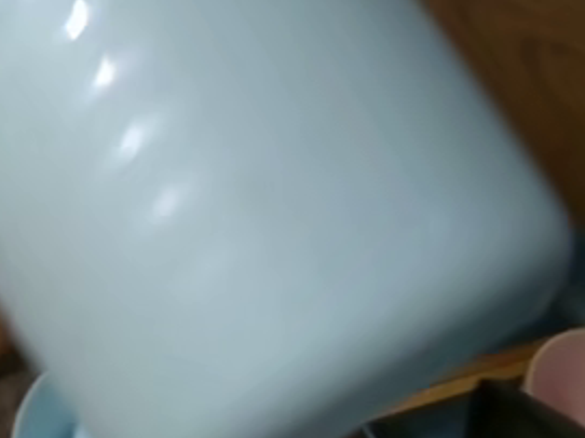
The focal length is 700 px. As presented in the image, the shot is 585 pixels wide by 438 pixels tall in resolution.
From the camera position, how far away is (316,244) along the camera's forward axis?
72mm

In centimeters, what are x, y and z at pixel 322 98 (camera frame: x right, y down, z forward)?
(0.3, -1.3, 7.7)

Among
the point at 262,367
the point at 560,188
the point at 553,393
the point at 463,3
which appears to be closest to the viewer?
the point at 262,367

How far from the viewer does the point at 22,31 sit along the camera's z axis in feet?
0.245

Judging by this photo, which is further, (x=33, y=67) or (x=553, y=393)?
(x=553, y=393)

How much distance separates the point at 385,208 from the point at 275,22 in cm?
2.3

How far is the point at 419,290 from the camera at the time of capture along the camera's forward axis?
73mm

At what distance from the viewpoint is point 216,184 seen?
0.072 meters

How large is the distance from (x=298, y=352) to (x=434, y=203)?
21mm

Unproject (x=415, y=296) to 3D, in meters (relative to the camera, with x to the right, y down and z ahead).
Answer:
(0.012, 0.008, 0.073)

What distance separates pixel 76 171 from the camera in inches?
2.92

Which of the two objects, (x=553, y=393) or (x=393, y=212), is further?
(x=553, y=393)

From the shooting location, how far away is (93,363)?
7.5 cm

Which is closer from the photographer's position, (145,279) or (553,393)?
(145,279)

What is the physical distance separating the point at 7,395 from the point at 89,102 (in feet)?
1.308

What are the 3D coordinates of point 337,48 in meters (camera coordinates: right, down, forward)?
(0.005, -0.019, 0.079)

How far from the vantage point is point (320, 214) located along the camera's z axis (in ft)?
0.240

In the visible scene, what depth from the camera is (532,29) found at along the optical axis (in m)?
0.664

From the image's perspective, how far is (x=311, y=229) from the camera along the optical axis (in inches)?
2.86

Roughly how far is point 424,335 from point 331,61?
30 mm

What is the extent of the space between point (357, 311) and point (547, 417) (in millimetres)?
31

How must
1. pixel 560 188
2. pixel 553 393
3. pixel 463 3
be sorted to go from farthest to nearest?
pixel 463 3, pixel 560 188, pixel 553 393
